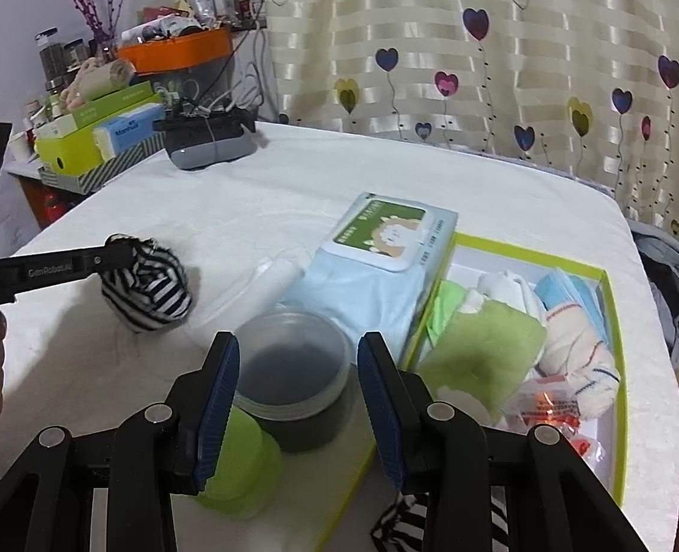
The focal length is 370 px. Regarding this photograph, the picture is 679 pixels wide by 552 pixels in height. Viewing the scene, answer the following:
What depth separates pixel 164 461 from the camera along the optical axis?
0.07 metres

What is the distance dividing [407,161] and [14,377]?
1.755 feet

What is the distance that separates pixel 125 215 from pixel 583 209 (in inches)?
23.89

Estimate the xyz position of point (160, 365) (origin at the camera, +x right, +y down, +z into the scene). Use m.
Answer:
(-0.134, 0.071, 0.251)

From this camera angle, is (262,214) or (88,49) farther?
(88,49)

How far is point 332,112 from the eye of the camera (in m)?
0.69

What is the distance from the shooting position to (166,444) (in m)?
0.07

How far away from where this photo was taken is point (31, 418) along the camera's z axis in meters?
0.20

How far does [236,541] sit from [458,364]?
0.16 meters

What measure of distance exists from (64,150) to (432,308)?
662mm

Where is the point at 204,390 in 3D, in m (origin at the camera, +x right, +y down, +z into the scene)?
(-0.034, 0.030, 0.086)

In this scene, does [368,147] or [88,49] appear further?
[88,49]

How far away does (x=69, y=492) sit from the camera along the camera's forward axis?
0.05 metres

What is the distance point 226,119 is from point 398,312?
45.1cm

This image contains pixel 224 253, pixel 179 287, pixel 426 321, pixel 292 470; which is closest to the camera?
pixel 292 470

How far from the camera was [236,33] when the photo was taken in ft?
2.47

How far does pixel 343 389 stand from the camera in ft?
0.63

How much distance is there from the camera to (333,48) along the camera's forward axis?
0.62m

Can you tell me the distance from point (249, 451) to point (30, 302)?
13.20 inches

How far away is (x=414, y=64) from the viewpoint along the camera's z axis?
1.971 ft

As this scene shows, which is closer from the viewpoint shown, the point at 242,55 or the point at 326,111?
the point at 326,111

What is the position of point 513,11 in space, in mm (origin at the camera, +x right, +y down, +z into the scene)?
(310, -430, 444)

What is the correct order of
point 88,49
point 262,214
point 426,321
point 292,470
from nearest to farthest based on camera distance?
point 292,470, point 426,321, point 262,214, point 88,49
